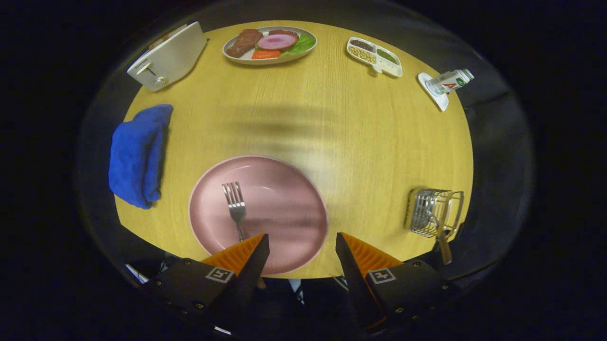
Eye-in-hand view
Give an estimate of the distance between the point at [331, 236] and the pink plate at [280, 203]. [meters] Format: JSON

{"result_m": 0.107}

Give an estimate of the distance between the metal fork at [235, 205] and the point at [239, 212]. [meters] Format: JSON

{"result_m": 0.013}

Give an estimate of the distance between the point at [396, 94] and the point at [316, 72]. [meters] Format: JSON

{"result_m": 0.196}

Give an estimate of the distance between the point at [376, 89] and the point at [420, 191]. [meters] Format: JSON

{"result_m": 0.262}

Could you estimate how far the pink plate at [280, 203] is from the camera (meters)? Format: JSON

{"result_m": 0.216}

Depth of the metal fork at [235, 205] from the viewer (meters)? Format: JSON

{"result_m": 0.202}

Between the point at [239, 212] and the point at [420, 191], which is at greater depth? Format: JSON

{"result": "point at [420, 191]"}

